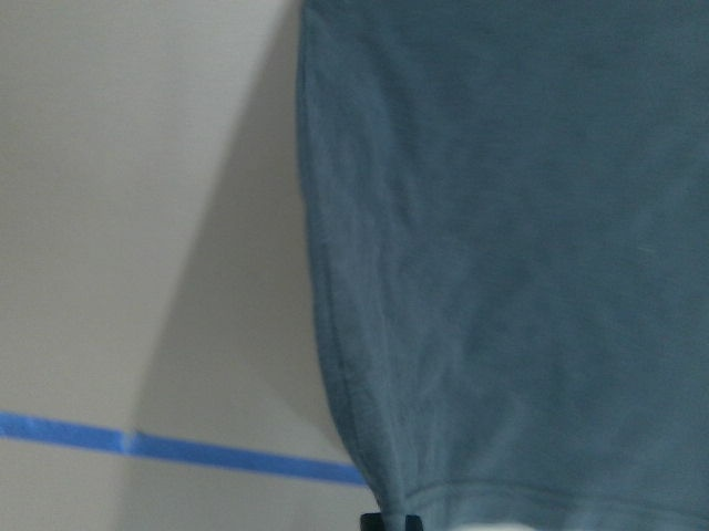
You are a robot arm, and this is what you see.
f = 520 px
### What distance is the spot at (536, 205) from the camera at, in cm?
~25.7 cm

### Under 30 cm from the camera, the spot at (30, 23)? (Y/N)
Y

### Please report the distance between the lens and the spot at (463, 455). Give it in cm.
~25.8 cm

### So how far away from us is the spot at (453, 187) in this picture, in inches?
~9.5 in

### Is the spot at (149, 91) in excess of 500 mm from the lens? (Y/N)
N

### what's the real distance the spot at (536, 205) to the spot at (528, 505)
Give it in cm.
~16.0 cm

